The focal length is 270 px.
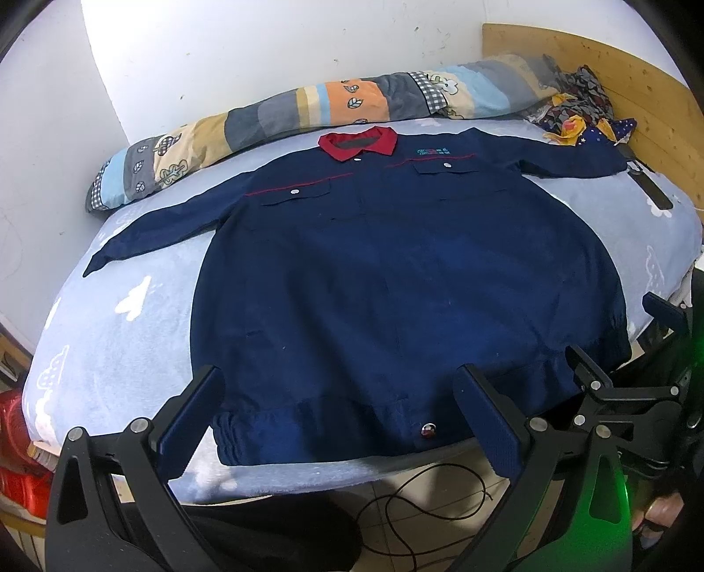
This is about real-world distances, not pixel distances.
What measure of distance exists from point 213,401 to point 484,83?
0.985 metres

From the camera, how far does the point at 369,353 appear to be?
0.751 feet

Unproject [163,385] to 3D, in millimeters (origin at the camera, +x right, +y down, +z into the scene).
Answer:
(-197, 106, 240)

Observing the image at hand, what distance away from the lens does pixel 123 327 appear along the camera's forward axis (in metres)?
0.310

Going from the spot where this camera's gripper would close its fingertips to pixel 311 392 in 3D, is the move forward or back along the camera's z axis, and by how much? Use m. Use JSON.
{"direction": "forward", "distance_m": 0.074}

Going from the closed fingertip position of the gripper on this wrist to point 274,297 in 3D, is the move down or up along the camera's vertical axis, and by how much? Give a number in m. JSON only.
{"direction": "up", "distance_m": 0.027}

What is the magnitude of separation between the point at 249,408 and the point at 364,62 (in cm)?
134.0

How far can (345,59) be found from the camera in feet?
2.897

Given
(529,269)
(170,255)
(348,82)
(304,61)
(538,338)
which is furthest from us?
(304,61)

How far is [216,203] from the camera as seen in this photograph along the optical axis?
1.542 ft

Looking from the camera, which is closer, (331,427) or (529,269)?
(331,427)

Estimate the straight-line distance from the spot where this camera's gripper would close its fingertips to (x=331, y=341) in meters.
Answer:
0.108

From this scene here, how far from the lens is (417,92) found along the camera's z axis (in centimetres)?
59.5

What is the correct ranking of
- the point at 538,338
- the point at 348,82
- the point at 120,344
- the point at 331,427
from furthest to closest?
the point at 348,82
the point at 120,344
the point at 538,338
the point at 331,427

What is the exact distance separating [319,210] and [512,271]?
270 mm

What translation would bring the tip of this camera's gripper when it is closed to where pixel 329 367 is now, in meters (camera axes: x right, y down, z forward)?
(-0.010, 0.030, 0.089)

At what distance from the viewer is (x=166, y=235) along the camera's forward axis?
1.476 feet

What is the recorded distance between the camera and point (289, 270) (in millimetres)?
295

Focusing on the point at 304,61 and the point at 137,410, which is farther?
the point at 304,61

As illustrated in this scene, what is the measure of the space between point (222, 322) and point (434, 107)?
2.503 feet

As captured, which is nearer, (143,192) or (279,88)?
(143,192)

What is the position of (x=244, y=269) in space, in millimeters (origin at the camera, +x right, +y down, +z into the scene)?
(-115, -25, 309)

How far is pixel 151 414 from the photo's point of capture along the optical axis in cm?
21.7

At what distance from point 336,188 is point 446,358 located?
315 millimetres

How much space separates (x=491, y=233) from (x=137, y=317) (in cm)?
49.7

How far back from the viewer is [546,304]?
0.733ft

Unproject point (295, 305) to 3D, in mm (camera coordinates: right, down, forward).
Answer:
(-44, 15, 263)
